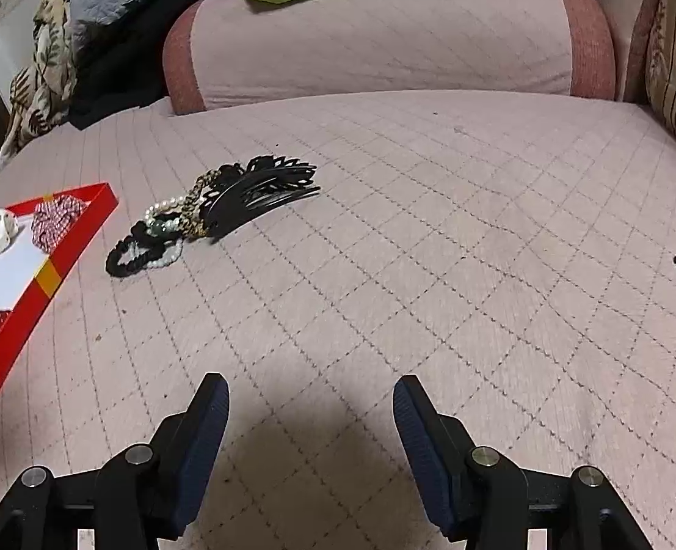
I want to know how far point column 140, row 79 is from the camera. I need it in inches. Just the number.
24.5
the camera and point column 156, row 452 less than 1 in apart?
no
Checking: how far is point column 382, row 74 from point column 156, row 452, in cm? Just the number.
57.1
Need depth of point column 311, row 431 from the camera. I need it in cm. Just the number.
17.9
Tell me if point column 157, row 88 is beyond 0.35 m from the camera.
yes
